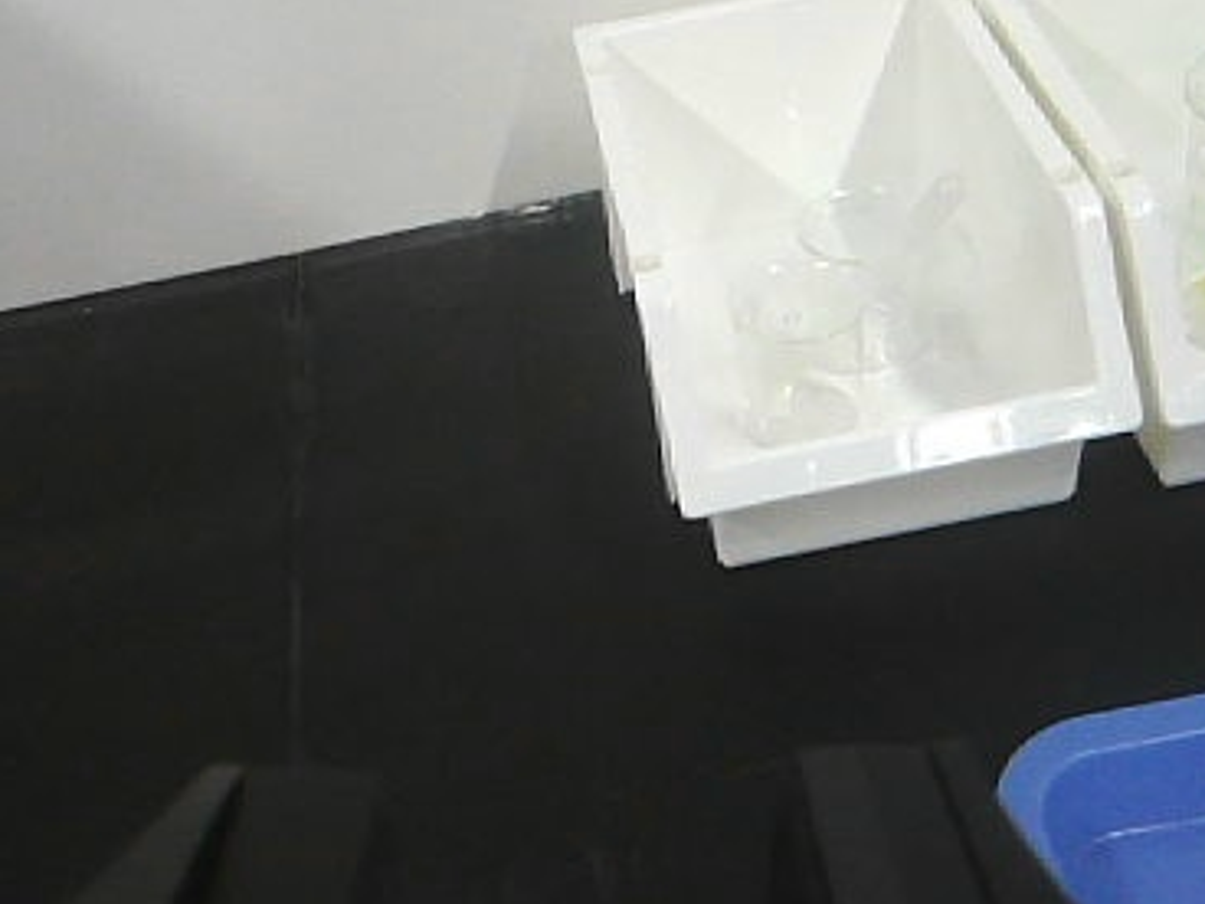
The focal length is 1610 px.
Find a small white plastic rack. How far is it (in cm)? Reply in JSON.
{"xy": [744, 109], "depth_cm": 67.9}
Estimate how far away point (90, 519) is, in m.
0.659
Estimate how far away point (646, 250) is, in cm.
54.2
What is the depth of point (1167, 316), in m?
0.520
